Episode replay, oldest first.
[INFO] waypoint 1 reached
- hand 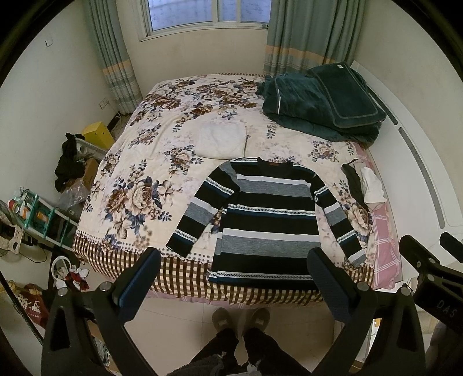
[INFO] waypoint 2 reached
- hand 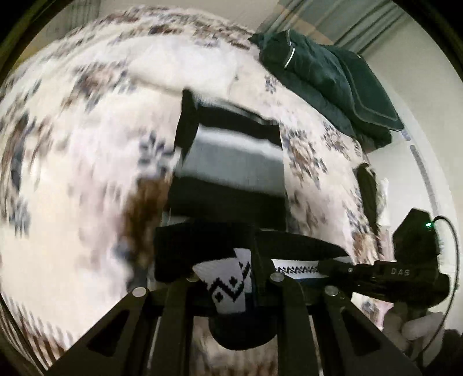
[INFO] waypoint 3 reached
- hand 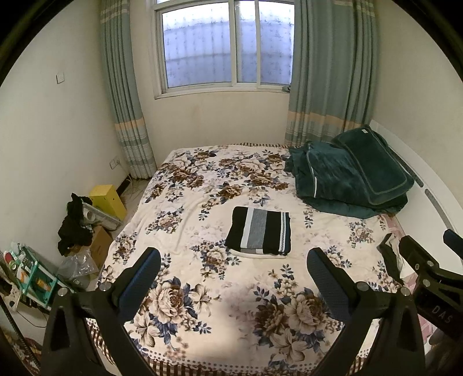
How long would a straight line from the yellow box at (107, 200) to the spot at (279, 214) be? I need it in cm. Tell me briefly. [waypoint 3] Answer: As the crow flies, the yellow box at (107, 200) to the spot at (279, 214) is 138 centimetres.
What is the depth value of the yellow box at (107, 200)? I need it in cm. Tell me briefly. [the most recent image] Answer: From the lens, the yellow box at (107, 200) is about 126 centimetres away.
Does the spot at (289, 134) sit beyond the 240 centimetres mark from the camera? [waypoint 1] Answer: no
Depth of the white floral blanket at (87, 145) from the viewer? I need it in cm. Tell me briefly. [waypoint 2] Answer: The estimated depth of the white floral blanket at (87, 145) from the camera is 20 centimetres.
